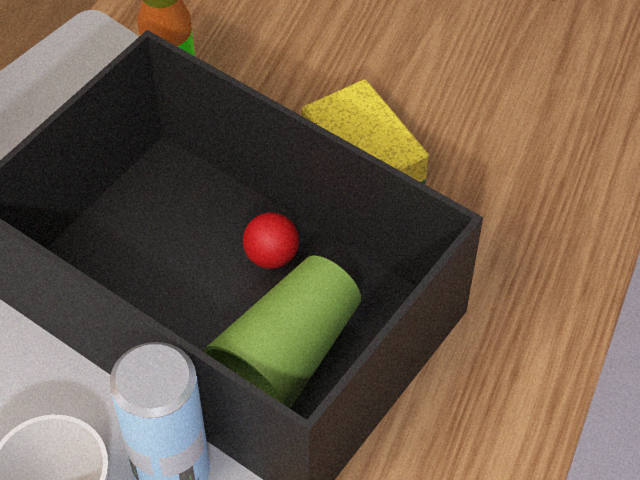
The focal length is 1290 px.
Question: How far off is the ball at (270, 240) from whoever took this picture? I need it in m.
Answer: 0.96 m.

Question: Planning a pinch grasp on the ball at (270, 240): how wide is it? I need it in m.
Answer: 0.04 m.

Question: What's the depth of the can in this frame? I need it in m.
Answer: 0.78 m.

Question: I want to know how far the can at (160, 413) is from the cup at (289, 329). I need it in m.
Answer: 0.14 m.

